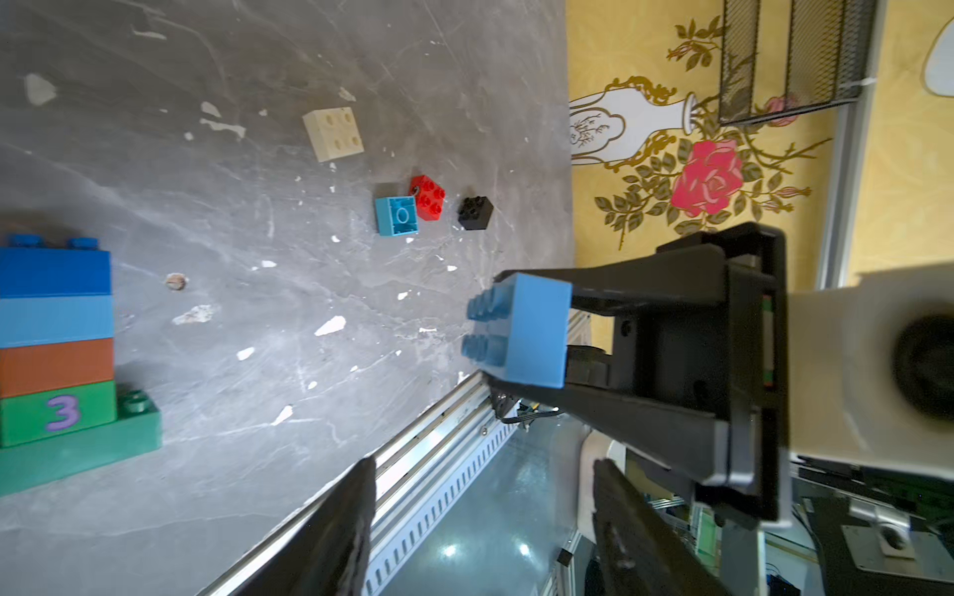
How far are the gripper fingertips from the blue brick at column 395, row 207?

The blue brick at column 395, row 207 lies roughly 0.254 meters from the fingertips.

